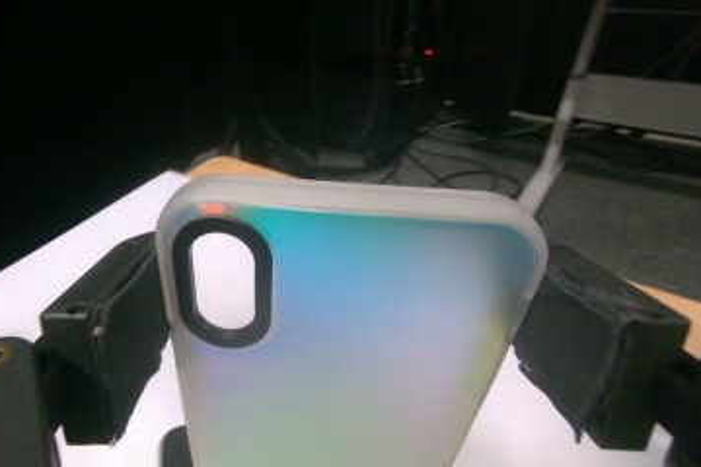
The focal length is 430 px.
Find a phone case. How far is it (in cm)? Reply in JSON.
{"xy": [345, 384], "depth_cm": 8.9}
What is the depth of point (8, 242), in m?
1.050
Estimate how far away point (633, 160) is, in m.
1.623
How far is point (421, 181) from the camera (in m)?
1.659
